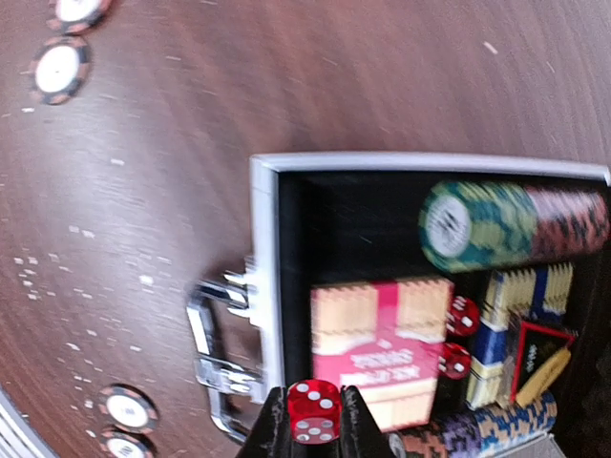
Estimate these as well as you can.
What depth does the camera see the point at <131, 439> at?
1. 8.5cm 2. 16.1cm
2
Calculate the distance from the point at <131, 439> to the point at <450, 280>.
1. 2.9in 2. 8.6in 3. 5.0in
2
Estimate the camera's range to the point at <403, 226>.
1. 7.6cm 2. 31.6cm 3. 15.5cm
3
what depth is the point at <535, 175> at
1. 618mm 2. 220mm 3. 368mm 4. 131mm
4
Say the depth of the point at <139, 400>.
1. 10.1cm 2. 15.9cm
2
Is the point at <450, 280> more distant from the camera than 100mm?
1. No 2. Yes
2
